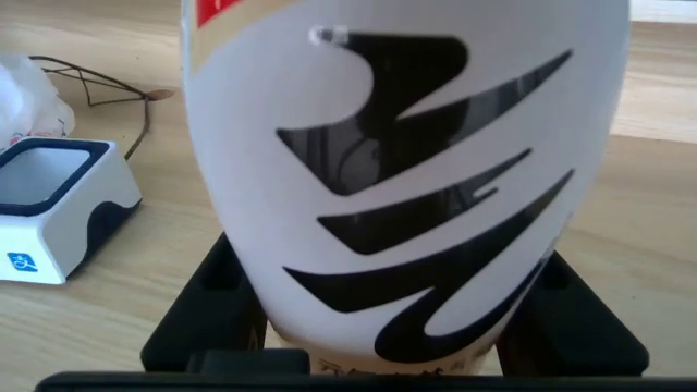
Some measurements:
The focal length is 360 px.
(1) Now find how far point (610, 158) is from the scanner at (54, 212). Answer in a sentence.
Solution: Point (610, 158) lies at a distance from the scanner at (54, 212) of about 54 cm.
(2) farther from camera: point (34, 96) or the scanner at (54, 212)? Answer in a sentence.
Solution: Measured from the camera, the farther of point (34, 96) and the scanner at (54, 212) is point (34, 96).
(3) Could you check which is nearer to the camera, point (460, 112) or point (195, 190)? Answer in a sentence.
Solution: Depth-wise, of point (460, 112) and point (195, 190), the nearer is point (460, 112).
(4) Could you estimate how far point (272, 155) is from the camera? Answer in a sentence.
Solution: Looking through the camera, point (272, 155) is about 5 cm away.
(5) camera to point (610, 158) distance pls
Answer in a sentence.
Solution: The z-distance from the camera to point (610, 158) is 41 cm.
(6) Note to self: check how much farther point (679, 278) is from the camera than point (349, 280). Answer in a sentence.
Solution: The distance from the camera to point (679, 278) minus the distance to point (349, 280) comes out to 22 cm.
